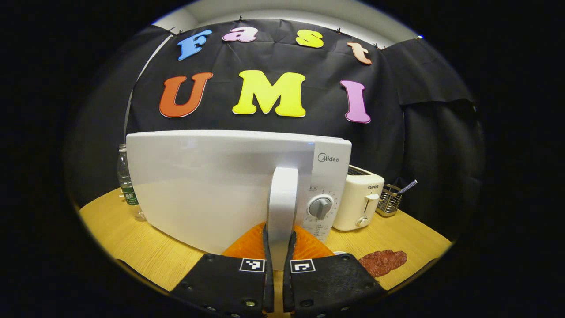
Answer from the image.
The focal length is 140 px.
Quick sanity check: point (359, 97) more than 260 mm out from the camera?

Yep

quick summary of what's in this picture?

A fisheye view of a gripper at the handle of a white appliance on a wooden table, with other items around it and colorful letters on a black curtain behind.

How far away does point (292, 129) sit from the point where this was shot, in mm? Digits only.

628

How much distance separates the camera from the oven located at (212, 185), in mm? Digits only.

134

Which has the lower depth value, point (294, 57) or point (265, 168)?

point (265, 168)

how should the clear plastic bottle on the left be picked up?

Grip it around the body with light force so it doesn't crush or tip.

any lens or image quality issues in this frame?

Strong fisheye distortion with black vignetting around the edges, but the middle is well lit and reasonably sharp.

